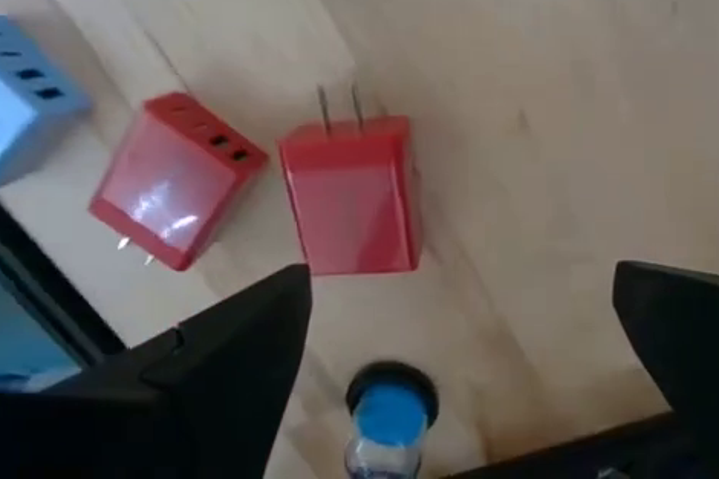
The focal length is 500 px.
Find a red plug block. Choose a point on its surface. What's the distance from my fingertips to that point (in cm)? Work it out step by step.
Where the fingertips would meet: at (470, 287), depth ≈ 10.9 cm
Red plug block: at (187, 164), depth ≈ 18.4 cm
Forward = object depth − fingertip depth = 18.4 − 10.9 = 7.5 cm
Right of the fingertips ≈ -9.8 cm
Down from the fingertips ≈ -3.3 cm
Distance = √(forward² + right² + down²) = √(7.5² + (-9.8)² + (-3.3)²) = 12.8 cm
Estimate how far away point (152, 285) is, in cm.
24.3
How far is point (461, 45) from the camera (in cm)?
18.3
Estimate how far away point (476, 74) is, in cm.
18.6
